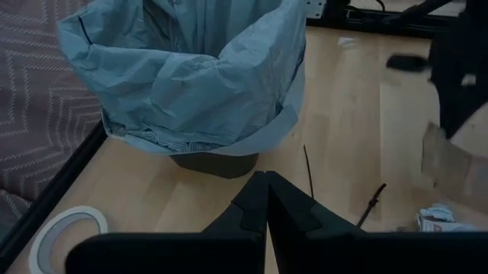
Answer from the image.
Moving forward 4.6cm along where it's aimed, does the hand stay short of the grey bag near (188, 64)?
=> Yep
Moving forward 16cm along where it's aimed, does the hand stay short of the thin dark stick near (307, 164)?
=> Yep
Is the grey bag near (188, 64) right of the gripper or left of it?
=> Left
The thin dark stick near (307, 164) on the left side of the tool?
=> Nope
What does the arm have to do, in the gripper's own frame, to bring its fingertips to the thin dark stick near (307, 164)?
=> Right by 8.8cm, down by 11.8cm, forward by 26.5cm
